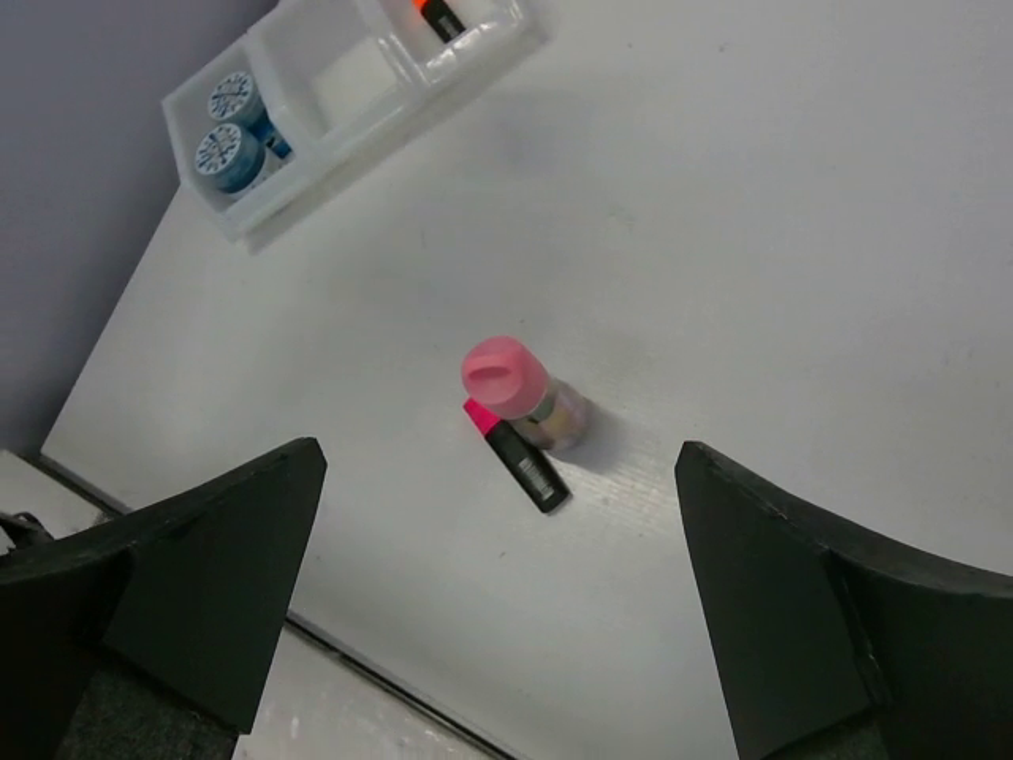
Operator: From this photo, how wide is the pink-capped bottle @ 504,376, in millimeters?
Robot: Around 37 millimeters, I'd say.
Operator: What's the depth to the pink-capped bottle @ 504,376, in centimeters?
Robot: Roughly 34.0 centimeters.
